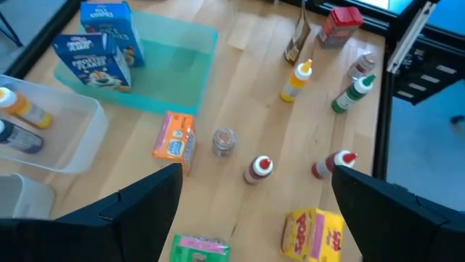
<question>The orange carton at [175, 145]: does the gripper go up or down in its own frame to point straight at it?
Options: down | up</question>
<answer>down</answer>
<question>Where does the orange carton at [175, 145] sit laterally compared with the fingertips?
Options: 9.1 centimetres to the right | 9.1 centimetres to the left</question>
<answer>9.1 centimetres to the left</answer>
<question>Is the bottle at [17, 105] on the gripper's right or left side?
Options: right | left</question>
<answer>left</answer>
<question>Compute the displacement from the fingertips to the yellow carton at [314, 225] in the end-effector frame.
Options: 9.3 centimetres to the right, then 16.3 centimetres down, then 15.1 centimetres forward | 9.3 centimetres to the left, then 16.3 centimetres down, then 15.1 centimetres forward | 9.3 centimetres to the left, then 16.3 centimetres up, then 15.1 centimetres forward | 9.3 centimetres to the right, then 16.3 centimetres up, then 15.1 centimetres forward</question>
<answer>9.3 centimetres to the right, then 16.3 centimetres down, then 15.1 centimetres forward</answer>
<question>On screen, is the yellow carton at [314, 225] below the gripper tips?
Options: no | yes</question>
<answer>yes</answer>
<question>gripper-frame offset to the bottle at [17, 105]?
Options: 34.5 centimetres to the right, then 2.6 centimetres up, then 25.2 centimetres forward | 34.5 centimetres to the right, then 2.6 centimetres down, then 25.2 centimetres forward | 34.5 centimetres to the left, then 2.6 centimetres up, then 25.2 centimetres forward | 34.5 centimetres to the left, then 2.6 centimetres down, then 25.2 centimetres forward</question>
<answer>34.5 centimetres to the left, then 2.6 centimetres down, then 25.2 centimetres forward</answer>
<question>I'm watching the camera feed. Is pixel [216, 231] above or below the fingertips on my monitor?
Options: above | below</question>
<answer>below</answer>
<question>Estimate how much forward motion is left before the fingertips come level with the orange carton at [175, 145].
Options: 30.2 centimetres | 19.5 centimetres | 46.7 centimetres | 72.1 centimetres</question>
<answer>19.5 centimetres</answer>
